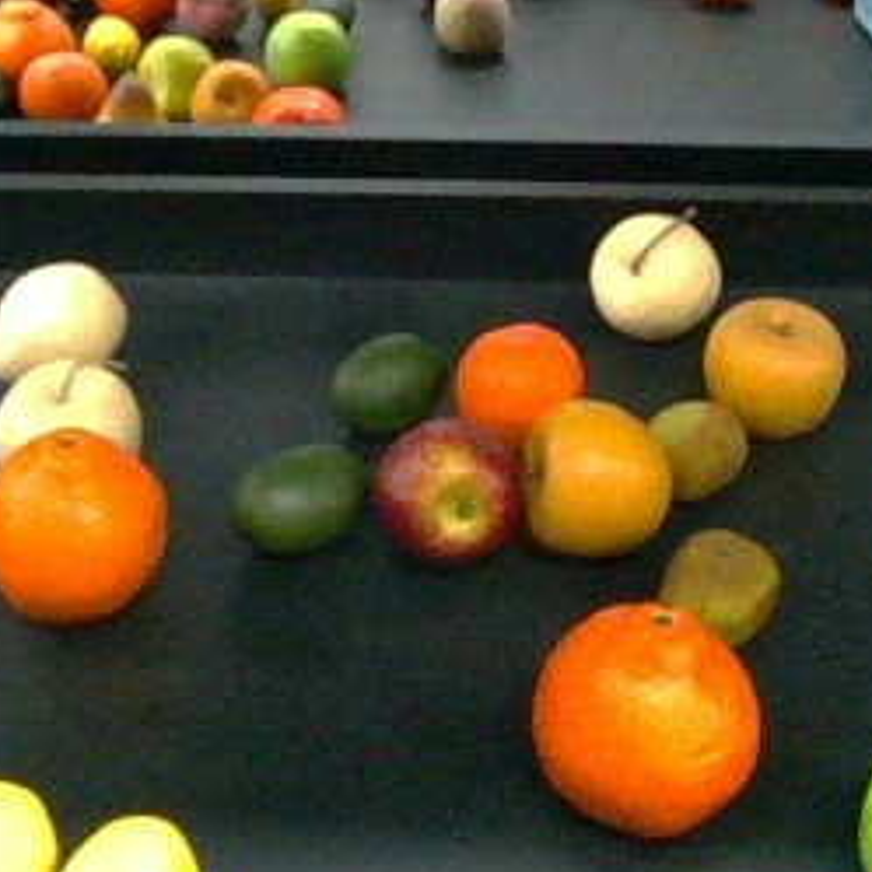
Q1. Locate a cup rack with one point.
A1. No cup rack in view, so I can't say.

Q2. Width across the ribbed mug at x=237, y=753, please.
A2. I don't see any ribbed mug in this image.

